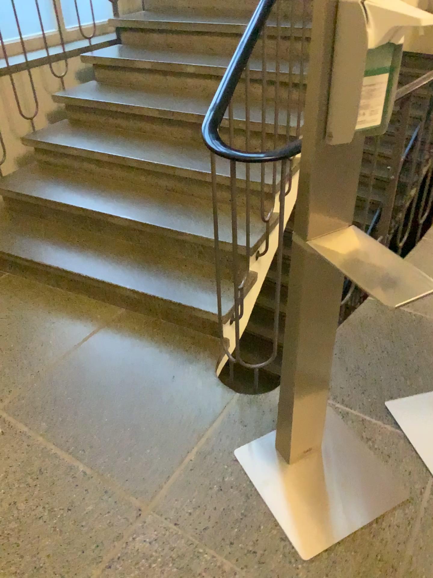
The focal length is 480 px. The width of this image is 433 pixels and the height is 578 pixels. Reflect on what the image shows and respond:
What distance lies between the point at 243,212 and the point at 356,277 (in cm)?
134

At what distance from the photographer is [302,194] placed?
3.35 feet

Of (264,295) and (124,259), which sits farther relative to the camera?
(124,259)

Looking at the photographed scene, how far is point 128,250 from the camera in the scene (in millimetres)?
2338

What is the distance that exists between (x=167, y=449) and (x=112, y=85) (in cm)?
237

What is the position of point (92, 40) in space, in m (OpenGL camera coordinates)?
(-0.87, 1.71, -3.39)

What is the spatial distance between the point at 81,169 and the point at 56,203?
1.09 feet

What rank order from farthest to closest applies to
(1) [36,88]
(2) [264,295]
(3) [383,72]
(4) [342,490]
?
(1) [36,88], (2) [264,295], (4) [342,490], (3) [383,72]

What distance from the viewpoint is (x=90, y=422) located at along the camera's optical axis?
170cm

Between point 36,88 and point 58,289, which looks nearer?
point 58,289

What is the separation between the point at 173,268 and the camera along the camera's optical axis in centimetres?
220

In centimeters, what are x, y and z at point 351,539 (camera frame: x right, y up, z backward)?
(38, -72, -135)

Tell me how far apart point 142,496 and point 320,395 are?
63cm

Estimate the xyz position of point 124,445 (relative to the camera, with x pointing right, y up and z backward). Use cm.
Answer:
(-31, -55, -162)

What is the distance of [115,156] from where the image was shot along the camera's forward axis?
8.46 feet

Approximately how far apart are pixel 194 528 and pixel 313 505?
1.18 feet

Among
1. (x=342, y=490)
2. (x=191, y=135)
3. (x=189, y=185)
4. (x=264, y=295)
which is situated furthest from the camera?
(x=191, y=135)

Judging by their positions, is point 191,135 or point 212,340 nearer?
point 212,340

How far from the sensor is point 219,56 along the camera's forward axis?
2.80m

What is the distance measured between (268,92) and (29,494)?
6.94ft

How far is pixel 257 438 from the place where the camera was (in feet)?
5.34

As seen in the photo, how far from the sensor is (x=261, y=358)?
192cm

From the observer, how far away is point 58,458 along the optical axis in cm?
159
